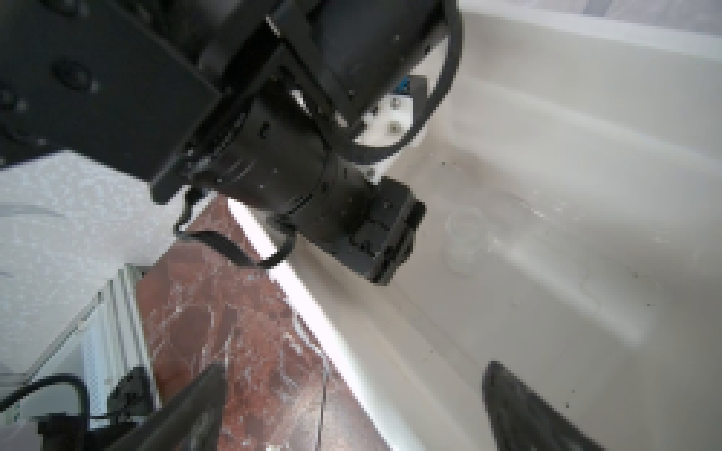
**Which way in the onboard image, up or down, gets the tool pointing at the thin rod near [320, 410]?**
Down

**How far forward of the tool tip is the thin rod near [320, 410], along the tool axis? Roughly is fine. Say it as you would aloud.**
Eleven centimetres

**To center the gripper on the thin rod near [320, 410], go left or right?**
Left

